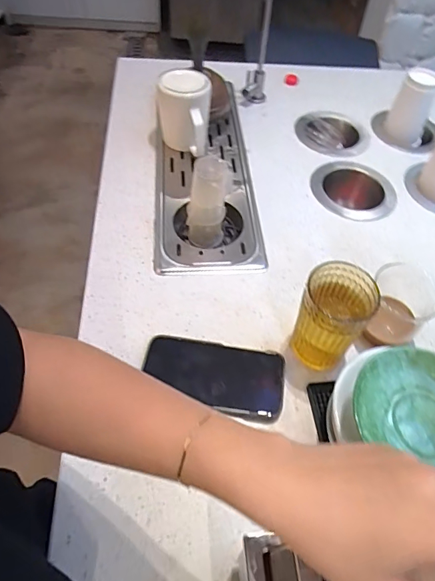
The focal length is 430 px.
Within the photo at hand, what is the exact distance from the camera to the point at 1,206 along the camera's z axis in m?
1.572

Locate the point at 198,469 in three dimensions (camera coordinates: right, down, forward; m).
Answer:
(-0.010, 0.097, 0.246)

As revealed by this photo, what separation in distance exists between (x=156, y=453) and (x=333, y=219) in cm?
50.2

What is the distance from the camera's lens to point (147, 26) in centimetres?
228.5

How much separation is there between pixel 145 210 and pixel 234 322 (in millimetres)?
229

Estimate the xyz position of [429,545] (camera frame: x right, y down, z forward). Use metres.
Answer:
(0.099, 0.117, 0.203)

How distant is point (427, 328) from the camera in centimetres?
58.2

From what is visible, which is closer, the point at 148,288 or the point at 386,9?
the point at 148,288

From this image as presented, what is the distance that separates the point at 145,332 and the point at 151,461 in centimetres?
28.5

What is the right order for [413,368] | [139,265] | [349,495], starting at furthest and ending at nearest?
1. [139,265]
2. [413,368]
3. [349,495]

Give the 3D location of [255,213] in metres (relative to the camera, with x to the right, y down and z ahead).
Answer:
(0.061, -0.123, 0.661)

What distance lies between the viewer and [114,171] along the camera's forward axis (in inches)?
27.41

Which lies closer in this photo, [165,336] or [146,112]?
[165,336]

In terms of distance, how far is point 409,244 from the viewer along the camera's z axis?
0.641 metres

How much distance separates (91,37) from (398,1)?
5.349 feet

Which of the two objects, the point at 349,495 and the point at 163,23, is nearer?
the point at 349,495

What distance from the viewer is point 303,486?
0.741 feet

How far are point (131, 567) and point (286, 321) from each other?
0.993 ft

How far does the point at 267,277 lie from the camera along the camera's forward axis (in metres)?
0.599

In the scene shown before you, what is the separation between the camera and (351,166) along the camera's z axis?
73.4 centimetres

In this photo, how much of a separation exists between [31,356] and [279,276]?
38.0cm

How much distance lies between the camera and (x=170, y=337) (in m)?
0.526

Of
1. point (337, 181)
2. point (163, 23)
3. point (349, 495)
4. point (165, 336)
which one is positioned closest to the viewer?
point (349, 495)
